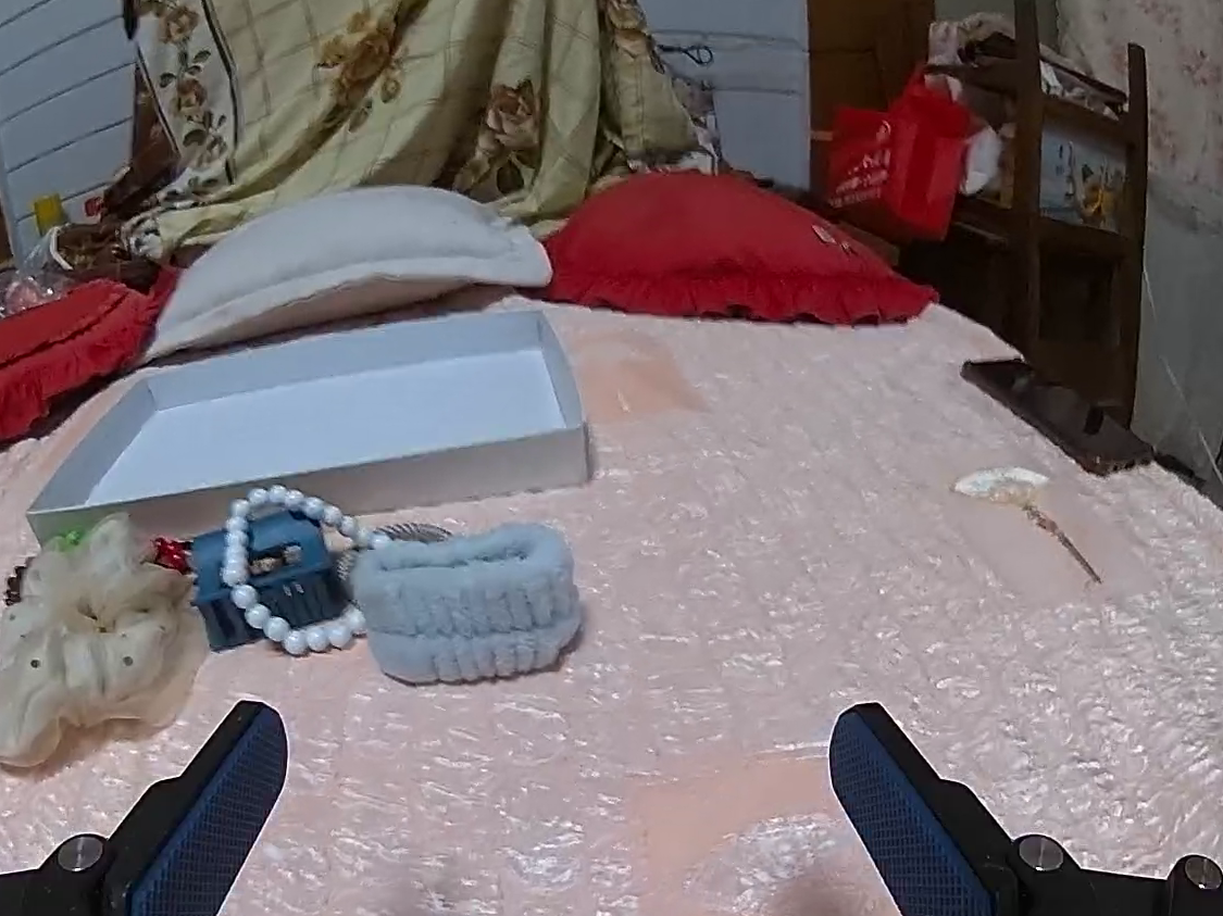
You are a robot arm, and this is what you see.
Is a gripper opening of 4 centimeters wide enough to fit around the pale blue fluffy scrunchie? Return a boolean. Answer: False
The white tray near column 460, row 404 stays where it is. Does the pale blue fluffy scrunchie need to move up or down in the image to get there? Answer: Up.
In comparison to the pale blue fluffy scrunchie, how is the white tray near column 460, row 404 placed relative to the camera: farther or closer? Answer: Farther.
